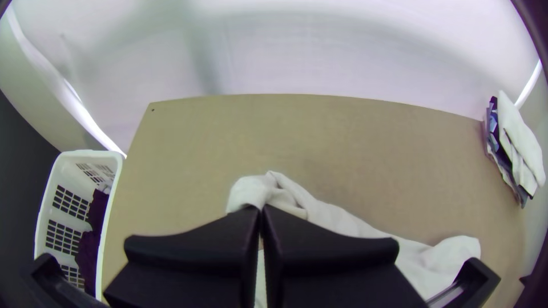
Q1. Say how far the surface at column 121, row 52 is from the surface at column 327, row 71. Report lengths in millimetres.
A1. About 470 mm.

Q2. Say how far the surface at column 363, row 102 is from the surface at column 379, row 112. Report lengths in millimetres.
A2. About 39 mm.

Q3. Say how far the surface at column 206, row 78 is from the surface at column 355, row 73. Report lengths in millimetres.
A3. About 340 mm.

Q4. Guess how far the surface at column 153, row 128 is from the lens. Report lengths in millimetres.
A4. About 374 mm.

